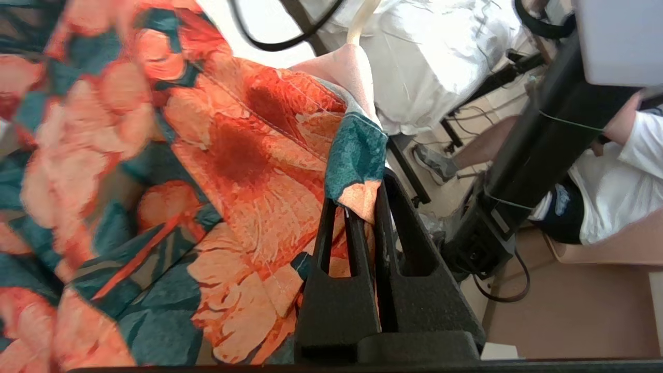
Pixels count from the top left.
Question: Give the 3D distance separating the spot at pixel (609, 203) and the spot at pixel (474, 22).
Answer: About 77.5 centimetres.

Question: Tell me the distance between the camera and the spot at pixel (533, 170).
Answer: About 33.6 centimetres.

Question: Could you estimate how far the spot at pixel (474, 22) is from the camera?
Answer: About 105.8 centimetres.

Question: i need the depth for the spot at pixel (468, 62)
Answer: About 103.5 centimetres.

Question: Give me the depth of the spot at pixel (465, 36).
Answer: About 101.7 centimetres.

Question: Estimate the camera's range to the spot at pixel (609, 203).
Answer: About 114.0 centimetres.

